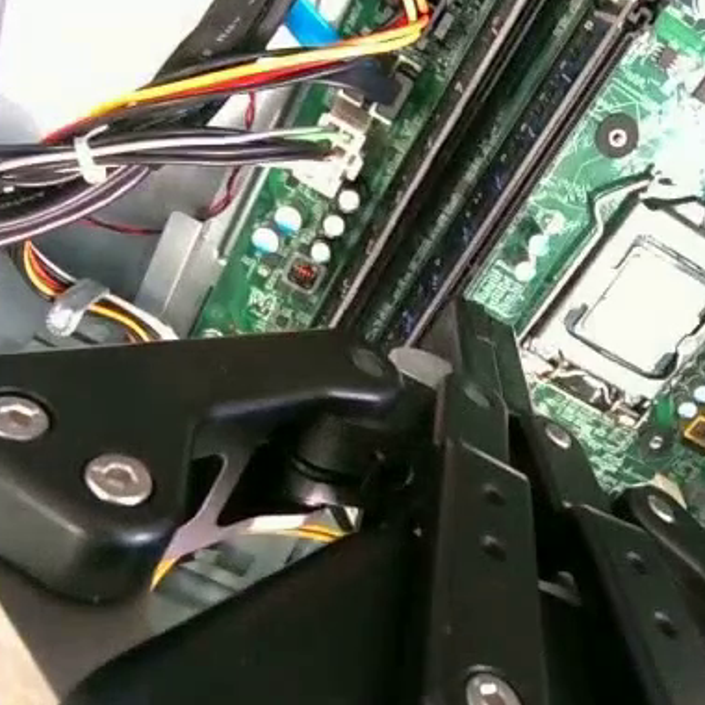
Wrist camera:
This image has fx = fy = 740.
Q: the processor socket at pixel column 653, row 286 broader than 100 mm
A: No.
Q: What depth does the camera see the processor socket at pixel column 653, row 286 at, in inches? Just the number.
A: 8.7
